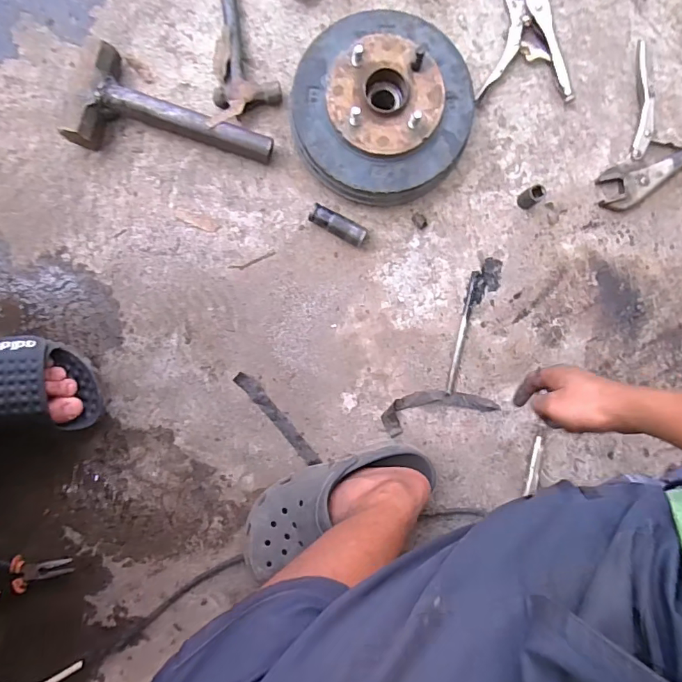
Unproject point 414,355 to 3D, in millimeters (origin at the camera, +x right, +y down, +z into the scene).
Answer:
(101, 21, 621)

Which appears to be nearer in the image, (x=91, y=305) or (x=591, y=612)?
(x=591, y=612)

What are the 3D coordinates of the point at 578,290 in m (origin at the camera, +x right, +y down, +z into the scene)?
(0.329, -0.070, 0.624)

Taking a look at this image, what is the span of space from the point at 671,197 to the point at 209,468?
2.415ft

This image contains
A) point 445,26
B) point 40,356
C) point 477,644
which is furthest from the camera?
point 445,26

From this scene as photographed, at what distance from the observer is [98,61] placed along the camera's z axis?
21.73 inches

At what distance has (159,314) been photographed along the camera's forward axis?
0.606 meters

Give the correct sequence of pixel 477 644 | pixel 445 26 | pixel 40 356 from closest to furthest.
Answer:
pixel 477 644
pixel 40 356
pixel 445 26

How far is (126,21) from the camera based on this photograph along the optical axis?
591 mm

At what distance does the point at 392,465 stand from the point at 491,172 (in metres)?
0.417

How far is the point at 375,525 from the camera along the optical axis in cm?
43.4

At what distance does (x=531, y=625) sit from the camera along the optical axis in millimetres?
241

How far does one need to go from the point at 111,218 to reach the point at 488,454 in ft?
1.976

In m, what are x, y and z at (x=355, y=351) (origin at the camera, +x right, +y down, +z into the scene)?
(0.021, 0.014, 0.618)

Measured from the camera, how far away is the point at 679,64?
62.7 cm

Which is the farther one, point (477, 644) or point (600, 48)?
point (600, 48)

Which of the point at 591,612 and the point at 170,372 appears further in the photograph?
the point at 170,372

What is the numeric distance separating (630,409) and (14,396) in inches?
26.17

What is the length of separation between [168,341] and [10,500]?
0.381 m

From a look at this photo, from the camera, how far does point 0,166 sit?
0.588 m

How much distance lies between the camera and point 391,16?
55.9cm

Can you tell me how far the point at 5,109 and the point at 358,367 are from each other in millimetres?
567

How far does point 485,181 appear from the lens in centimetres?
61.9
